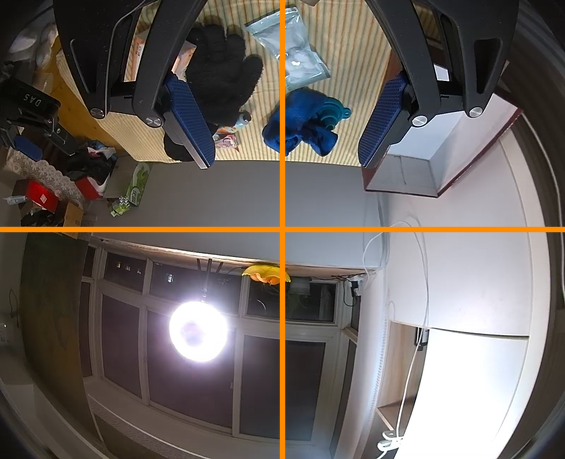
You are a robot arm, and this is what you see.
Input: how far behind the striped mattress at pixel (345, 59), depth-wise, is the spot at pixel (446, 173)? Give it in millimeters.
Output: Roughly 111 mm
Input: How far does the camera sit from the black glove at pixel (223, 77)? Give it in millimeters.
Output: Roughly 254 mm
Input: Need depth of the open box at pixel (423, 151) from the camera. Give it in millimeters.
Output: Roughly 393 mm
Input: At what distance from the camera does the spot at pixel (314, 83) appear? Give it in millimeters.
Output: Roughly 286 mm
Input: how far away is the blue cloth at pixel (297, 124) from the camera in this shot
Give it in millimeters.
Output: Roughly 329 mm
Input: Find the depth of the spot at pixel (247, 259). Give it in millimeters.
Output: Roughly 803 mm
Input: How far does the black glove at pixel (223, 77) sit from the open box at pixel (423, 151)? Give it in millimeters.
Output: Roughly 424 mm
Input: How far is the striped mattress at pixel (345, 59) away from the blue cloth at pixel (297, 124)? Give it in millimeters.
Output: Roughly 136 mm
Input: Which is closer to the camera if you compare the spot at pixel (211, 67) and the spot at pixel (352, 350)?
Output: The spot at pixel (211, 67)
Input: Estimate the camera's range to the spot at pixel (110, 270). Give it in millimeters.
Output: Roughly 1632 mm
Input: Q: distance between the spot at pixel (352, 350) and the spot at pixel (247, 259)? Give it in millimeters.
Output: Roughly 1011 mm
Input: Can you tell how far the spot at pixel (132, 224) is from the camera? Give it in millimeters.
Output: Roughly 873 mm
